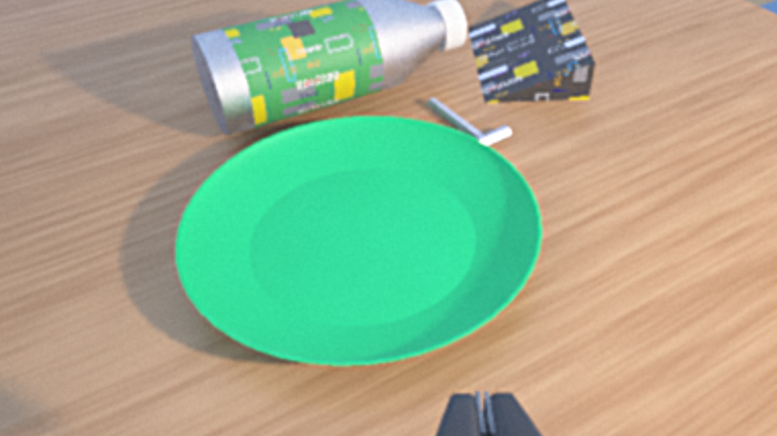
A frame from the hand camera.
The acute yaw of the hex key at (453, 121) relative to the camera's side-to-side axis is 57 degrees.
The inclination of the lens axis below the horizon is 42 degrees.
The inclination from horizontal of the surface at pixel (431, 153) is 22 degrees.
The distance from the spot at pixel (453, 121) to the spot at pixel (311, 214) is 10.5 cm.
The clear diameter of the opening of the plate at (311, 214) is 16.1 cm.
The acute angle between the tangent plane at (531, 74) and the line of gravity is 70 degrees.
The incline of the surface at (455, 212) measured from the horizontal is 1 degree.
